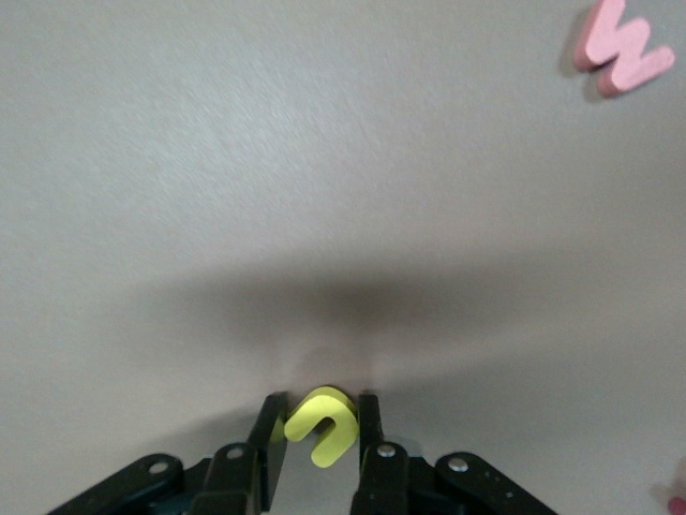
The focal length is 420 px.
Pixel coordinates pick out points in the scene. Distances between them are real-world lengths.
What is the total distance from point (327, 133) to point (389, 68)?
0.033 metres

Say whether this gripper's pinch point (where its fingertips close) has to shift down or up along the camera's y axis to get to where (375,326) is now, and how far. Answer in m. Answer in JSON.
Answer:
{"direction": "up", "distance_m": 0.038}

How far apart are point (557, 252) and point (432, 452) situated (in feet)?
0.310

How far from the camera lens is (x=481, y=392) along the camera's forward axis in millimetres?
167

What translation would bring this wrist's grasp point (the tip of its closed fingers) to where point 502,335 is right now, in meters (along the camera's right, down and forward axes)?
(0.072, -0.033, 0.001)

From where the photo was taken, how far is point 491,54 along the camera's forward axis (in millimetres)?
153

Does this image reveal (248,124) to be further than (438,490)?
Yes

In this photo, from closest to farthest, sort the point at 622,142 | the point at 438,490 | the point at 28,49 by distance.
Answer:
the point at 438,490 < the point at 28,49 < the point at 622,142

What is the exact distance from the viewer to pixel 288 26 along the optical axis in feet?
0.478

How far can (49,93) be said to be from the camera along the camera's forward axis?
0.464 feet

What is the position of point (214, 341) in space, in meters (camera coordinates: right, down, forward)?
(-0.049, 0.030, 0.155)

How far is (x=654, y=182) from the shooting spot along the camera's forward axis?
0.164 m

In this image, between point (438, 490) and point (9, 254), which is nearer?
point (438, 490)

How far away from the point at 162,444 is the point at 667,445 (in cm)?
20.9

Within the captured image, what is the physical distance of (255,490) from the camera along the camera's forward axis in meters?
0.112

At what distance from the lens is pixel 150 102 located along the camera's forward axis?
144 mm

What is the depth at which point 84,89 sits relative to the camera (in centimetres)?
14.2

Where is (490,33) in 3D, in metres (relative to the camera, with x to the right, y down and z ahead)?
(0.053, -0.084, 0.152)

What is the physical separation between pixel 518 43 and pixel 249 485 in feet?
0.557

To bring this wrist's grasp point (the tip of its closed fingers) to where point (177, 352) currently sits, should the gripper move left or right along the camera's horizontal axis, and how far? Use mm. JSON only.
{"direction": "left", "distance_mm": 53}

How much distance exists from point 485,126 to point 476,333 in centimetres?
8.0

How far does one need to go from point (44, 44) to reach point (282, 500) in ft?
0.612

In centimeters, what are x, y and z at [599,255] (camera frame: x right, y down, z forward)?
(10.1, -0.3, 16.5)

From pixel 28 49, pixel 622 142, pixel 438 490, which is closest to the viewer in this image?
pixel 438 490

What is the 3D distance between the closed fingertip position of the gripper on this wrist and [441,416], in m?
0.048

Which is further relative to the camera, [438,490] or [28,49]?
[28,49]

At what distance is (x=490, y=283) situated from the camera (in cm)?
16.2
